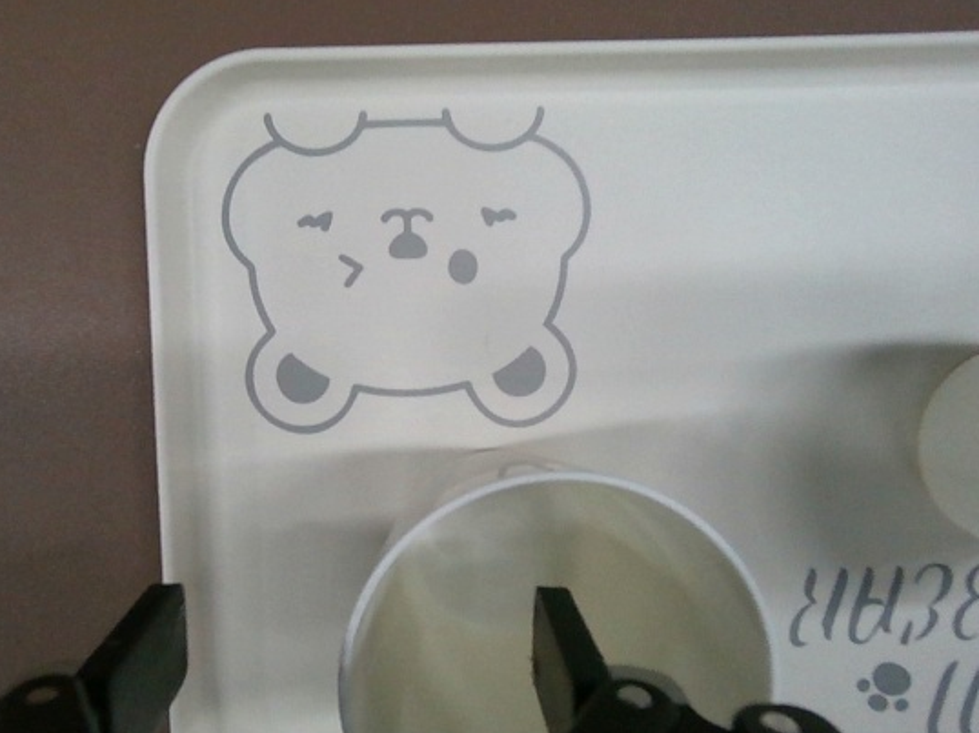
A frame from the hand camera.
<question>If you were aiming the camera, would you swing it left or right to put the tray located at 677,268 dead centre?</question>
<answer>right</answer>
<question>Compared with the spot now at the image centre, does the tray located at 677,268 slip out of the picture later or earlier when the camera turns left?</question>
<answer>earlier</answer>
